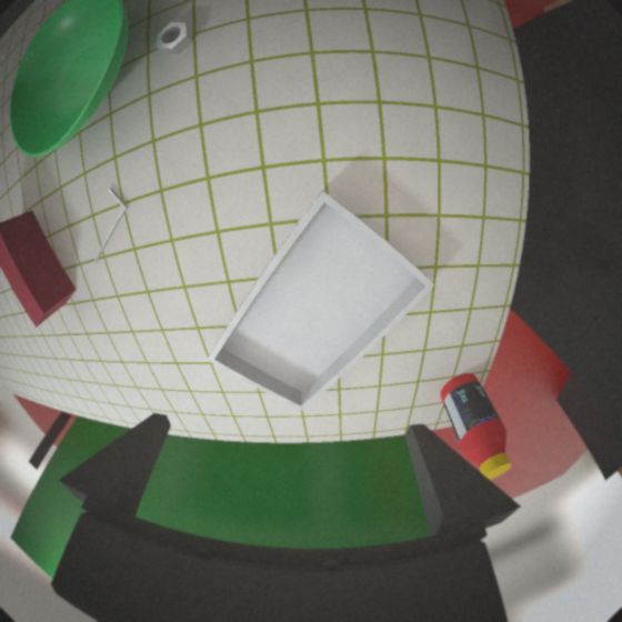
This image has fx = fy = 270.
What's the distance from my viewpoint to the bottle located at (475, 424), in meters? Answer in a sentence.
Measured from the camera, the bottle located at (475, 424) is 0.210 meters away.
Estimate the true distance between the nut located at (180, 42) and the tray located at (319, 306). Use meters. Answer in a sentence.
From the nut located at (180, 42) to the tray located at (319, 306) it is 0.253 meters.
Please tell me the depth of the hex key located at (114, 224) as seen from the camera. Use meters. Answer in a sentence.
The camera's distance to the hex key located at (114, 224) comes out to 0.190 meters.
Could you tell me how far apart the bottle located at (475, 424) and the hex key located at (114, 224) really are, in meters? Answer in a sentence.
The 3D distance between the bottle located at (475, 424) and the hex key located at (114, 224) comes to 0.391 meters.
Find the depth of the nut located at (180, 42). Use meters. Answer in a sentence.
The distance between the lens and the nut located at (180, 42) is 0.110 meters.
